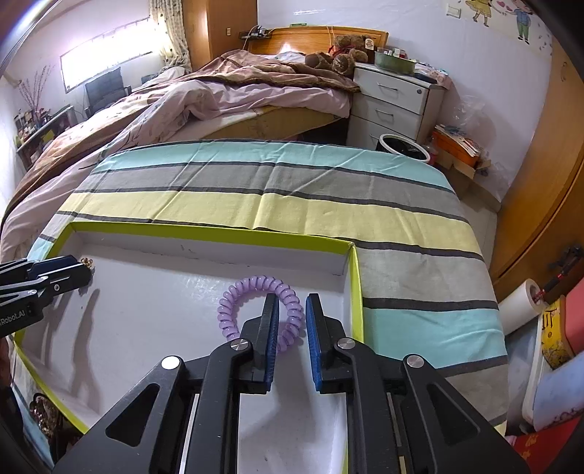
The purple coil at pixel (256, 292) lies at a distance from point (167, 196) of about 15.7 centimeters.
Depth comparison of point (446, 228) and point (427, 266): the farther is point (446, 228).
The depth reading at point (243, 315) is 13.3 centimeters.
